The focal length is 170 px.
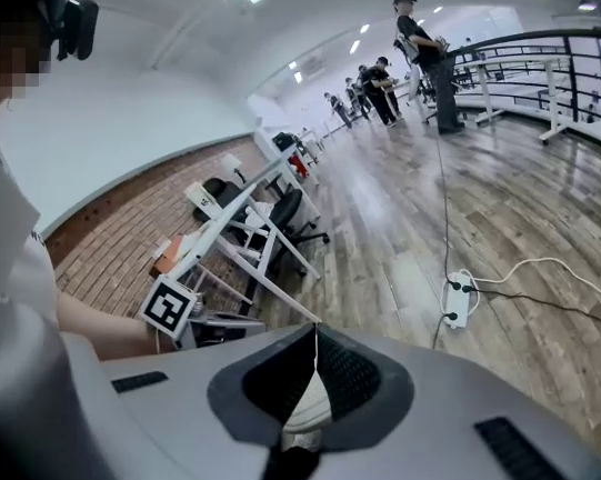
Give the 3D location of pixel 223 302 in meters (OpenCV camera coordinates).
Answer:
(-0.637, 0.512, 1.291)

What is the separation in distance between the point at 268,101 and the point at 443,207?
17.573ft

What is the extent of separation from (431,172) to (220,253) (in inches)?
80.88

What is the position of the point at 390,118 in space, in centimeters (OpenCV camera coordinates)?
(185.6, -262.0, 282.9)

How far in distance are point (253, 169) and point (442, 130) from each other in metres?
2.83

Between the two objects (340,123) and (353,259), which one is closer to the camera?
(353,259)

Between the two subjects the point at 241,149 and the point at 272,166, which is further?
the point at 241,149

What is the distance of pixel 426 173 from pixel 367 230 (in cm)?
82.0

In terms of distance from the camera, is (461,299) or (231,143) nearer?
(461,299)

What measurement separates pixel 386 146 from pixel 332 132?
3071mm

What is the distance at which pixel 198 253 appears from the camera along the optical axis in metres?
0.46

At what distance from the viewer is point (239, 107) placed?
2.70 meters

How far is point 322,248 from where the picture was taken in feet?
4.66

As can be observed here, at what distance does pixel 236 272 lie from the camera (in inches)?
60.45

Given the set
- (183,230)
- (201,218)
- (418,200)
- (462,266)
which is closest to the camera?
(462,266)

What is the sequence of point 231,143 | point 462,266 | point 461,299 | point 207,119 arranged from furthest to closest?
1. point 231,143
2. point 207,119
3. point 462,266
4. point 461,299

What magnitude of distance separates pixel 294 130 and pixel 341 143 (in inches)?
65.79

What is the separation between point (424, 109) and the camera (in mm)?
2378

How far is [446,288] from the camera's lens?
1.990ft

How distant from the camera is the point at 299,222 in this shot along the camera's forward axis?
2021 millimetres

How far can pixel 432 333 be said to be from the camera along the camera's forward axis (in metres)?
0.53

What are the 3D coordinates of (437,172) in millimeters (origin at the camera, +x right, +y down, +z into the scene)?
(1185, -603, 1147)

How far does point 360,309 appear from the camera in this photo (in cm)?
83.2
